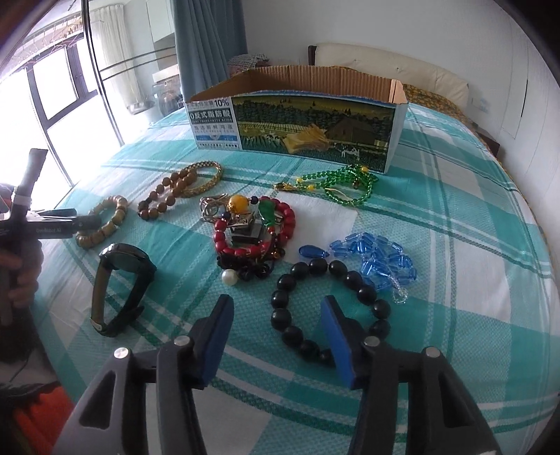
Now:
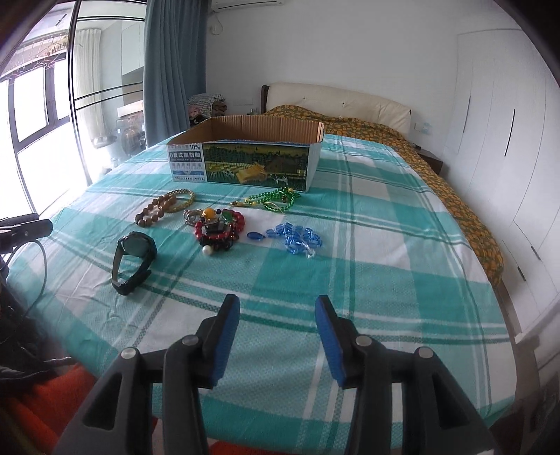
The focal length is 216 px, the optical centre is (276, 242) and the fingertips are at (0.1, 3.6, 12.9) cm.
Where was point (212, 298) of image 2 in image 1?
[233, 372]
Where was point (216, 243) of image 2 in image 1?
[245, 265]
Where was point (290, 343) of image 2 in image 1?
out of view
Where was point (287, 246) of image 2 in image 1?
[365, 277]
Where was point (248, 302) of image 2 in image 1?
[292, 386]
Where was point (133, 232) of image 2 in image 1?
[117, 245]
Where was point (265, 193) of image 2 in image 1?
[327, 172]
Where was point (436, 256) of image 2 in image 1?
[530, 298]
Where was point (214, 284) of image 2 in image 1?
[237, 346]
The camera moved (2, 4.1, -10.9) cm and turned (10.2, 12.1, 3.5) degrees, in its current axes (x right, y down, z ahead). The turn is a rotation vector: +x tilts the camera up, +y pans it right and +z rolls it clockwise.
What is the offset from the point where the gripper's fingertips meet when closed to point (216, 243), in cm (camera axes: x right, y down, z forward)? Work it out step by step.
Same point in image 1: (245, 265)
Lens distortion: small
With the camera's turn undone = (245, 265) rotated by (-10.2, -12.1, -3.5) degrees = (197, 311)
Shift in y = 311 - 243 = 68 px
Pixels from centre = 311 - 242 = 69 px
Depth = (focal length * move down - pixels from centre * move ahead) / shift = (216 * 4.1 - 69 * (-10.9)) / 68 = (885.6 - (-752.1)) / 68 = 1637.7 / 68 = 24.1 cm
Right of the camera = (x - centre x) * depth / focal length = (216 - 276) * 24.1 / 216 = -6.7 cm
Down from the camera = (y - centre y) * depth / focal length = (243 - 242) * 24.1 / 216 = 0.1 cm
From the fingertips = (right, down, depth) - fingertips = (-6.7, 0.1, 24.1) - (0.1, 3.6, 12.9) = (-6.8, -3.5, 11.2) cm
Between the fingers? no
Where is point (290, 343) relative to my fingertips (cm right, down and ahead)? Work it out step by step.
Same point in image 1: out of view, so can't triangulate
Depth by eye ~ 16.2 cm
Right of the camera ~ 1.2 cm
Down from the camera ~ 8.3 cm
From the fingertips = (right, down, depth) - fingertips = (1.2, 8.3, 16.2) - (0.1, 3.6, 12.9) = (1.1, 4.7, 3.3) cm
Between the fingers? no
